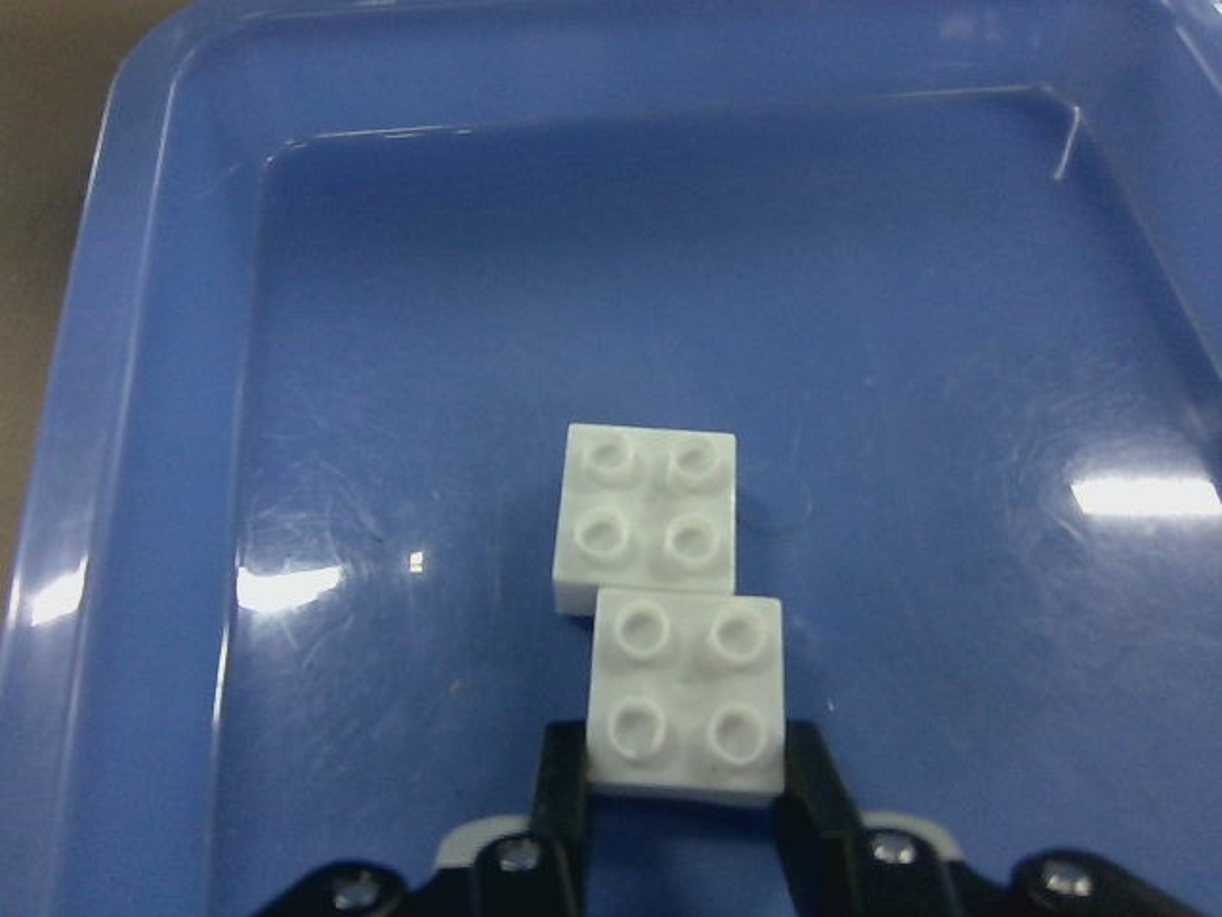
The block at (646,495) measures 3.2 cm across.
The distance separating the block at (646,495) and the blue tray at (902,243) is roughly 10.4 cm.
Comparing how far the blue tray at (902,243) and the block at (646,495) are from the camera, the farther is the blue tray.
